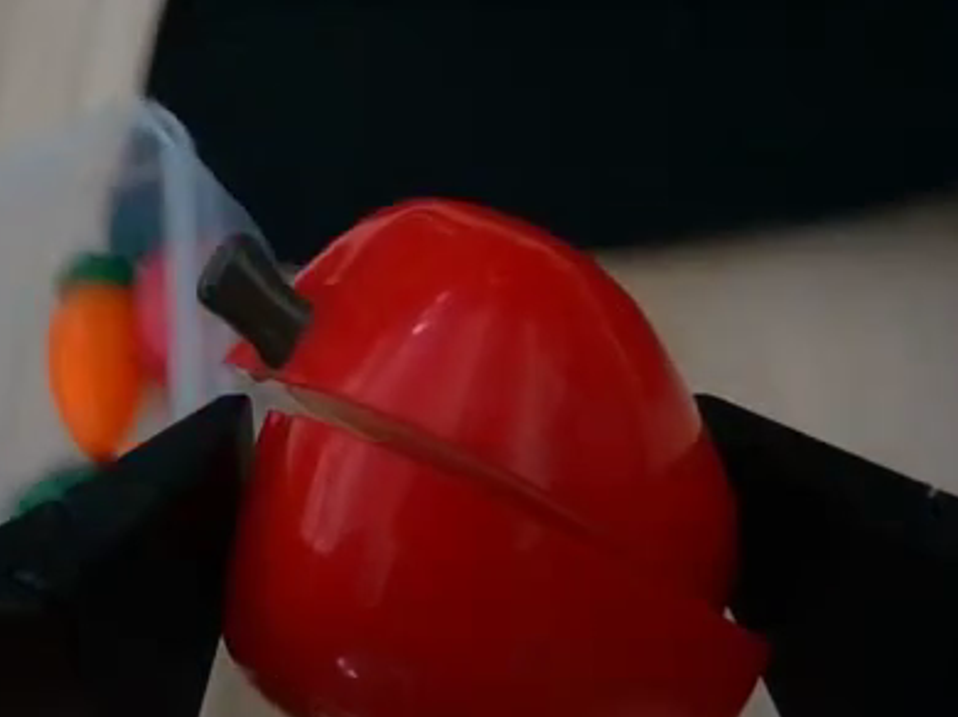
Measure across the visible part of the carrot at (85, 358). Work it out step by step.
True span ≈ 2.8 cm
Edge pixels: (50, 358), (136, 358)
Apparent span = 136 - 50 = 86 px
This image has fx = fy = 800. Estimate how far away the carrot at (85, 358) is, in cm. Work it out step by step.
Distance from the camera = focal length × true span / apparent span = 800 × 2.8 / 86 = 26.0 cm
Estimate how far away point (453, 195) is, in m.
0.293
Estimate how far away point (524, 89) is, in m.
0.294
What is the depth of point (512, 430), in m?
0.073
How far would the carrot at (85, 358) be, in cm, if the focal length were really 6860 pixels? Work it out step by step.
Distance from the camera = focal length × true span / apparent span = 6860 × 2.8 / 86 = 223.3 cm
